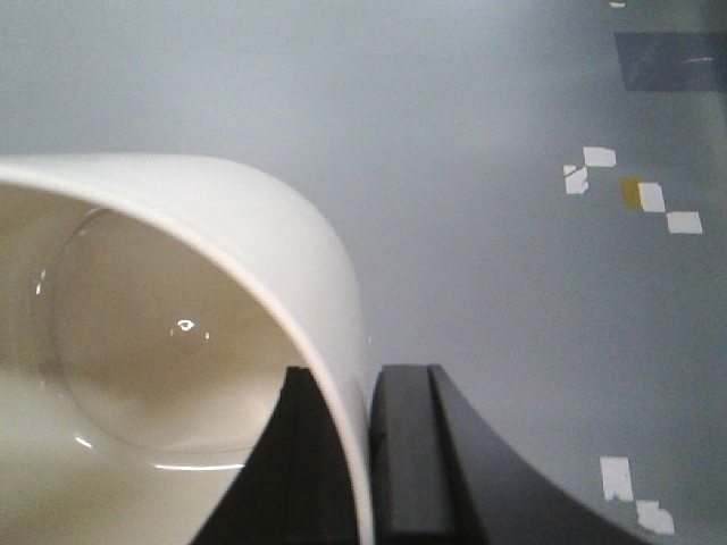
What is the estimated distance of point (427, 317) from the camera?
115.1cm

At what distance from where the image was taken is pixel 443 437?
9.0cm

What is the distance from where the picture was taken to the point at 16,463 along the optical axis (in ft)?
0.565

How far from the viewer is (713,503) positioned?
1046 millimetres

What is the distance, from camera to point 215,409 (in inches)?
6.65

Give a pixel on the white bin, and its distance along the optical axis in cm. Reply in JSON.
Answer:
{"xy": [262, 217], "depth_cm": 10.9}

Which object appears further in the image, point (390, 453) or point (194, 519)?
point (194, 519)

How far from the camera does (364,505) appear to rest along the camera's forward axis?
8.1 centimetres

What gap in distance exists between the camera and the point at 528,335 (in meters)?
1.167

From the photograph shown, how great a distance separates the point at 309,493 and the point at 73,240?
110 millimetres

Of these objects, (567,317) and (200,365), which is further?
(567,317)

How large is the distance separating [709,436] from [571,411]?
10.28 inches

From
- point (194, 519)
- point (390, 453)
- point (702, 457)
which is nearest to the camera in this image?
point (390, 453)

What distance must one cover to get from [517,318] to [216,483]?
1.072 m

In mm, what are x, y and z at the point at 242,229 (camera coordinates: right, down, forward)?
(-21, -4, 97)

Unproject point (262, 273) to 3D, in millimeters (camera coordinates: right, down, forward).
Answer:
(-16, 3, 90)

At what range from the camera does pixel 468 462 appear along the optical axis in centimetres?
8.0

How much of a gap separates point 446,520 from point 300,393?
0.112ft
